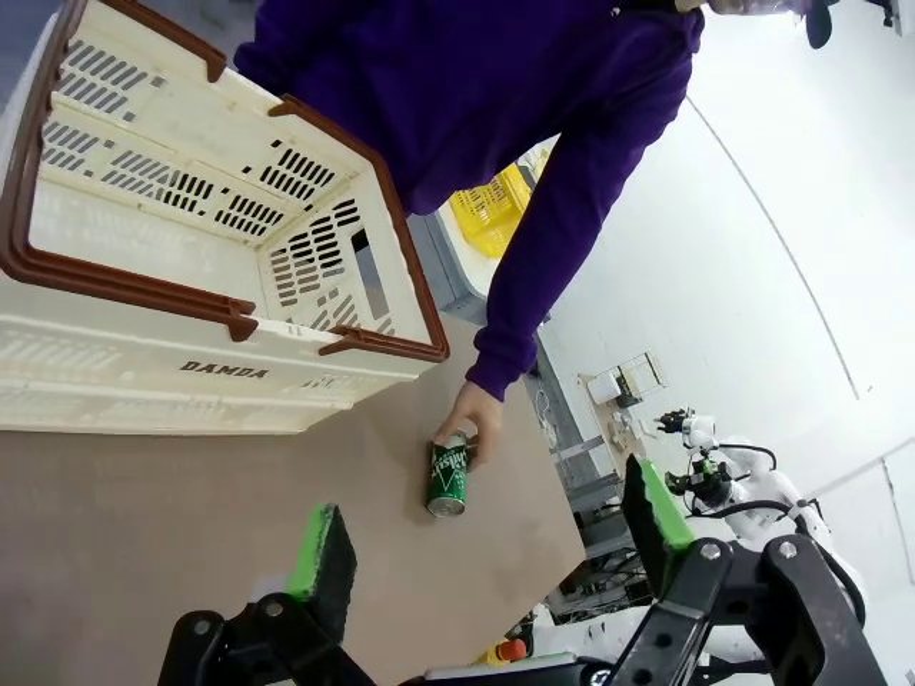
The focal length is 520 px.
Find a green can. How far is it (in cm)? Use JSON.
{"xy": [446, 496], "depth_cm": 67.2}
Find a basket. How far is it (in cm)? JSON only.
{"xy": [210, 267], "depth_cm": 52.8}
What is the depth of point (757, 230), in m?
3.605
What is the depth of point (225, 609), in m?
0.366
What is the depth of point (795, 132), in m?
3.354
